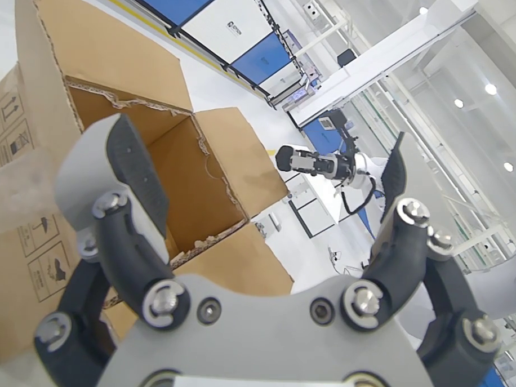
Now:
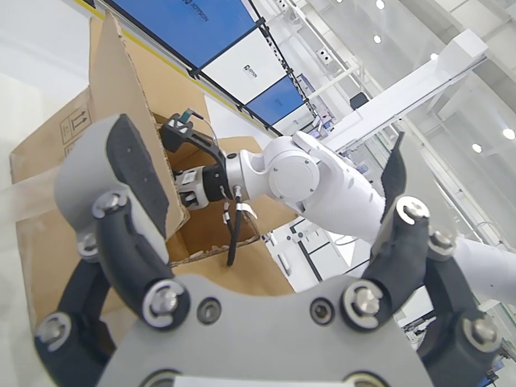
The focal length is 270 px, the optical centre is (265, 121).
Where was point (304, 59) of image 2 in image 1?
[290, 14]
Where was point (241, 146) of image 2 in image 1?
[225, 118]
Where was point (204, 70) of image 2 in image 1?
[184, 27]
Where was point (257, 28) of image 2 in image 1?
out of view
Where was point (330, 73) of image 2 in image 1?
[318, 29]
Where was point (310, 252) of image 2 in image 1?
[298, 208]
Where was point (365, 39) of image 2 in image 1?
out of view
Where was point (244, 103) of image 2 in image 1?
[229, 63]
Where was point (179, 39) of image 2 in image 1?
out of view
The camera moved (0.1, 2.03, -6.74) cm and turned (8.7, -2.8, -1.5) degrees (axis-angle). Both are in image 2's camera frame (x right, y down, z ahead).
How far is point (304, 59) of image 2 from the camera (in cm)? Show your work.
Match in image 1: (290, 14)
Lens distortion: small
Corrected for the turn = (290, 14) rotated by (-8.7, 2.8, 1.5) degrees = (304, 59)
Shift in x = 304 − 304 = 0 px, too small to triangulate
Depth ≈ 705.0 cm
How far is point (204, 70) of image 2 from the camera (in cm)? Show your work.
Match in image 1: (184, 27)
Lens distortion: small
Corrected for the turn = (184, 27) rotated by (-8.7, 2.8, 1.5) degrees = (203, 70)
Shift in x = 203 − 204 = -1 px, too small to triangulate
Depth ≈ 333.0 cm
